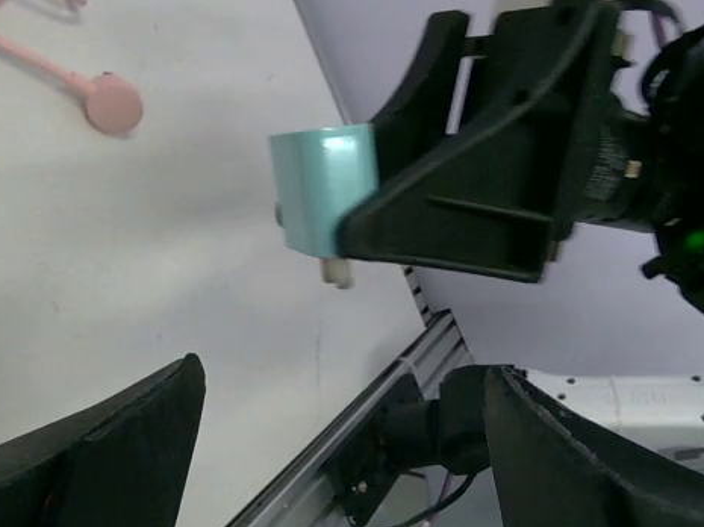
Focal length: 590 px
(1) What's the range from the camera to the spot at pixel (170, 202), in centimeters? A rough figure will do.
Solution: 46 centimeters
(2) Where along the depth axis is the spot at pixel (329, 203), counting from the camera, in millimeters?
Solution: 195 millimeters
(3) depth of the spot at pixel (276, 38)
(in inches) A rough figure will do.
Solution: 27 inches
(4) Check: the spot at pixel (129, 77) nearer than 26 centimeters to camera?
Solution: no
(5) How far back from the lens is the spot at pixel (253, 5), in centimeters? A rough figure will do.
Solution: 66 centimeters
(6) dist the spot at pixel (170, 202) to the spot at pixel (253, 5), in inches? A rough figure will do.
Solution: 12 inches
